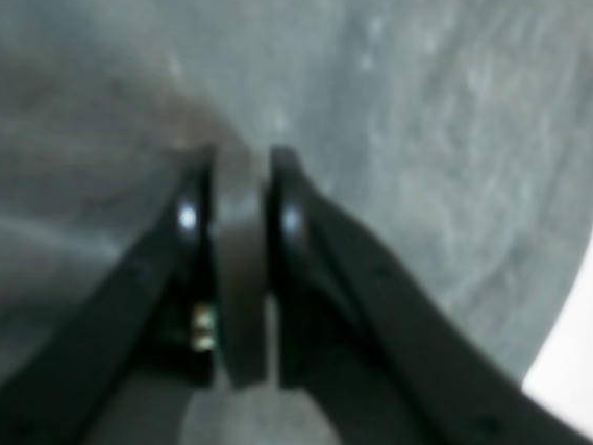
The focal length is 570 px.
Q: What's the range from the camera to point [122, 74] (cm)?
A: 10.9cm.
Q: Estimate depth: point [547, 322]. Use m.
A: 0.158m.
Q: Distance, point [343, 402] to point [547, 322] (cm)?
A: 9.5cm.
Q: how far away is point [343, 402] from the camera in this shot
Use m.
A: 0.086m.
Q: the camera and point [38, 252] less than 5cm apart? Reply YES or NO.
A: NO.
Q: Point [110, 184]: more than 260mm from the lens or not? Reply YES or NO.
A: NO.
